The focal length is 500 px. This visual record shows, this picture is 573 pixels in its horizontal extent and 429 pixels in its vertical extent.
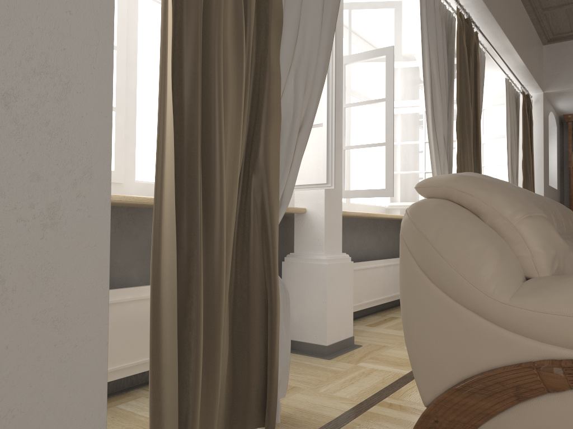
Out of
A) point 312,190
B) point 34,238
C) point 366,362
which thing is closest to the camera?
point 34,238

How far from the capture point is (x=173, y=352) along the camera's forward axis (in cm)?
125

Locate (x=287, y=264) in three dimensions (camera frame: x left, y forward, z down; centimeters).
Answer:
(0, 280, 28)

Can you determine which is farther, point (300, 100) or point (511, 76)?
point (511, 76)

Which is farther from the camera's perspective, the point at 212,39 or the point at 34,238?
the point at 212,39

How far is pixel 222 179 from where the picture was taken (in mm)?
1365

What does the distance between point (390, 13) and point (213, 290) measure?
308 cm

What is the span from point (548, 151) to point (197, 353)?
235 inches

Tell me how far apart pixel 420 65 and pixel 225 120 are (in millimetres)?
3554

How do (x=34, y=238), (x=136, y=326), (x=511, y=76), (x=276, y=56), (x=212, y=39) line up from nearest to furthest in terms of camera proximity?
(x=34, y=238)
(x=212, y=39)
(x=276, y=56)
(x=136, y=326)
(x=511, y=76)

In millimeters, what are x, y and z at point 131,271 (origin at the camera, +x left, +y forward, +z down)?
(661, 2120, 243)

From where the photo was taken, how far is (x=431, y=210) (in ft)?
5.47

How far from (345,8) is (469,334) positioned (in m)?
2.56

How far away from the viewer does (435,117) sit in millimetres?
3198

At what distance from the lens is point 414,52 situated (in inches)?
178

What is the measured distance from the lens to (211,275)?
1341mm

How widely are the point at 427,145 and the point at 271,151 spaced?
3.27 m

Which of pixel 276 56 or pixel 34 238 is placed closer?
pixel 34 238

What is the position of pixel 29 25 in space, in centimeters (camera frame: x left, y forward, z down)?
(45, 87, -33)

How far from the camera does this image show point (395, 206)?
177 inches

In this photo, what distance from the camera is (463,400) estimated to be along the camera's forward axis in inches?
59.3

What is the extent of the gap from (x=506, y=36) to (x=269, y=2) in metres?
3.24

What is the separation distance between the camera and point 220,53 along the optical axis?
4.52 ft
